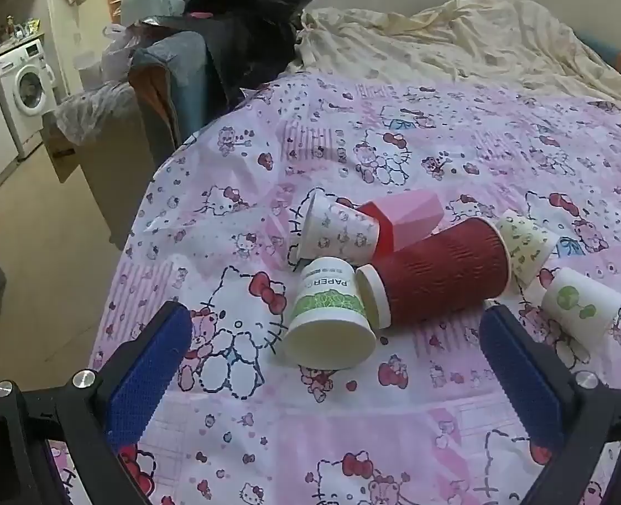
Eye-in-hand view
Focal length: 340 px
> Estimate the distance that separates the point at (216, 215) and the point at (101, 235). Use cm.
107.9 centimeters
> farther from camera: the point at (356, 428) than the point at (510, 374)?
yes
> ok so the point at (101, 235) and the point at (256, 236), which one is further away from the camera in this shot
the point at (101, 235)
